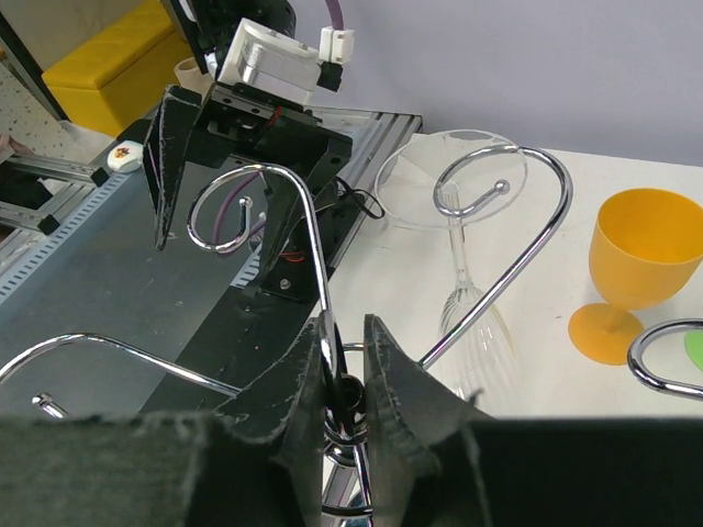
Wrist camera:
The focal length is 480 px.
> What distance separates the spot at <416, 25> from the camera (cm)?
The spot at <416, 25> sits about 70 centimeters away.
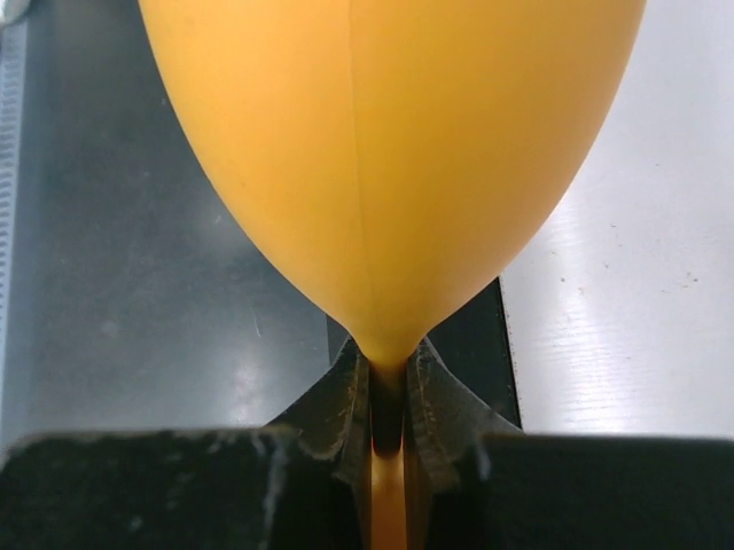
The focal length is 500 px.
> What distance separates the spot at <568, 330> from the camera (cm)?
The spot at <568, 330> sits about 32 centimeters away.
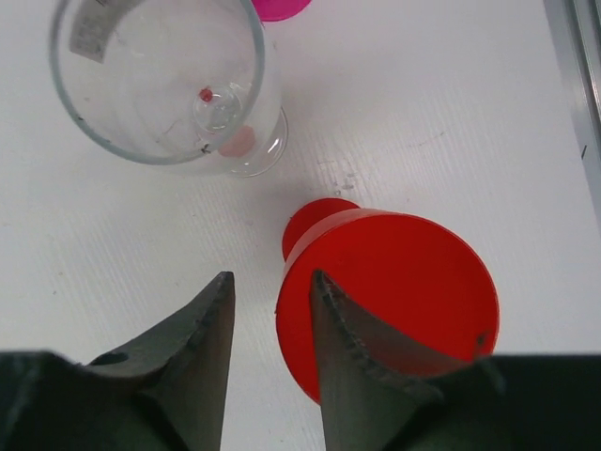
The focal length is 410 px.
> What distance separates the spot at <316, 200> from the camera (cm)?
The spot at <316, 200> sits about 31 centimeters away.
